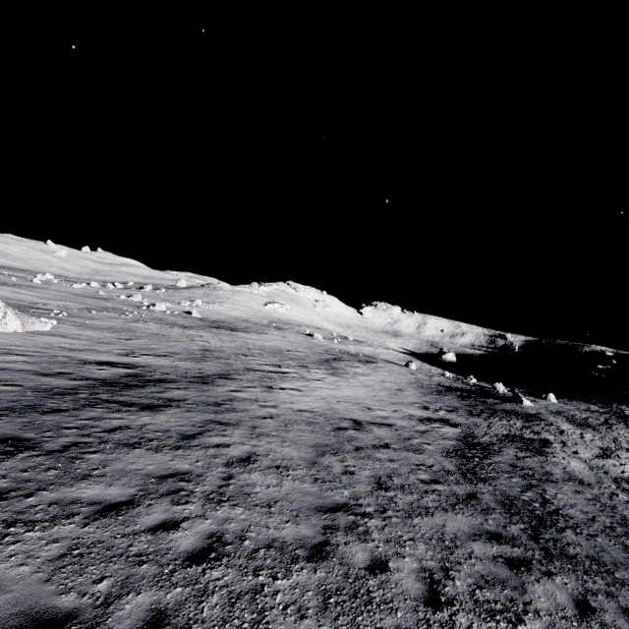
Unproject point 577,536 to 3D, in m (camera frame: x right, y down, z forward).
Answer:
(7.50, 6.33, 8.98)

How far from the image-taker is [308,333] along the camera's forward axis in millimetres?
70562

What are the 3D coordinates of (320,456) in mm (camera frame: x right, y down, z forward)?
(222, 4942, 10945)

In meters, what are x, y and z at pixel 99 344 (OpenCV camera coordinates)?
(-14.83, 2.07, 21.72)

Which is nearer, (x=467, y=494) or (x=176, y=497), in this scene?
(x=176, y=497)

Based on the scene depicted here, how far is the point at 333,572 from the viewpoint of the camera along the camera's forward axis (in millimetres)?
5656

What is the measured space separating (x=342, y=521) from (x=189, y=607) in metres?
3.85

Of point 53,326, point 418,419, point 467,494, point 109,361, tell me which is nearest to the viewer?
point 467,494

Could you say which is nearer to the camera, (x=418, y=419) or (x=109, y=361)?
(x=109, y=361)

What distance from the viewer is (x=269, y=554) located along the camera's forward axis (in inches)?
227

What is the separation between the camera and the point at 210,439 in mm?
10312

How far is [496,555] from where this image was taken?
23.7 ft

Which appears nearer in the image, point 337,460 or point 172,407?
point 337,460

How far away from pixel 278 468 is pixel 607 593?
7903mm

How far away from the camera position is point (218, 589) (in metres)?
4.81

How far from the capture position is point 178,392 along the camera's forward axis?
14.8 m

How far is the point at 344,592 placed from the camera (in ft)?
17.3

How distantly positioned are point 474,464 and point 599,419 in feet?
76.9

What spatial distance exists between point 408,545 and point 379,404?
14.8 m

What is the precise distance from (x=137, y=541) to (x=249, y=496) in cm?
262

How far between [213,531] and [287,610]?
6.87 ft

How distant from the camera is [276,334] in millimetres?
55938

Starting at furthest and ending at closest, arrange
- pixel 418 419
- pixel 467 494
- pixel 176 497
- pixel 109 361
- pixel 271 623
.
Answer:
pixel 418 419
pixel 109 361
pixel 467 494
pixel 176 497
pixel 271 623
